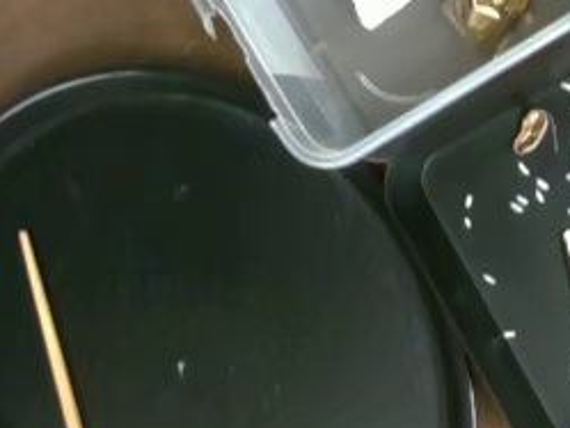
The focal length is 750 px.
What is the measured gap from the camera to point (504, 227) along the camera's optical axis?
35.3cm

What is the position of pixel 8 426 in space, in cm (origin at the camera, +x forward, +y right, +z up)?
(46.7, -16.5, -12.6)

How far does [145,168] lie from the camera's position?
1.369 feet

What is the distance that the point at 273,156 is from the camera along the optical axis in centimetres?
38.9

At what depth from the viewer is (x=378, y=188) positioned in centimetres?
37.0

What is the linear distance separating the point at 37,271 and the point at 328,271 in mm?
180

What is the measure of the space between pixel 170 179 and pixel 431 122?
0.548 feet

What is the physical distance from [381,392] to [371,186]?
10.3cm

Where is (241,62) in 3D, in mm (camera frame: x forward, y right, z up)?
(395, -23, 81)

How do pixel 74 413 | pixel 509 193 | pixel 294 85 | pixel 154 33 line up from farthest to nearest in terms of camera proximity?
1. pixel 74 413
2. pixel 154 33
3. pixel 509 193
4. pixel 294 85

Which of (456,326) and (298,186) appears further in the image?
(298,186)

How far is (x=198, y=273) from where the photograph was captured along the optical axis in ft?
1.35

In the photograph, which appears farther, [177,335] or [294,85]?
[177,335]

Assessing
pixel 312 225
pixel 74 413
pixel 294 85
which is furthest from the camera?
pixel 74 413

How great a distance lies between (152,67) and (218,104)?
4.2cm

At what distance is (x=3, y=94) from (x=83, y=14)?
0.07 m

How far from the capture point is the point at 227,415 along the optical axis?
41.3 cm

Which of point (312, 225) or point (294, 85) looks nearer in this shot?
point (294, 85)

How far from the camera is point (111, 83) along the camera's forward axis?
0.41 m

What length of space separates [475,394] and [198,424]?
0.15m

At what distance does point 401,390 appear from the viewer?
37.7cm

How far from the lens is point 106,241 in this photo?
1.414 ft

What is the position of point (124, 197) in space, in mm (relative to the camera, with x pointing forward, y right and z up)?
(424, -90, 10)
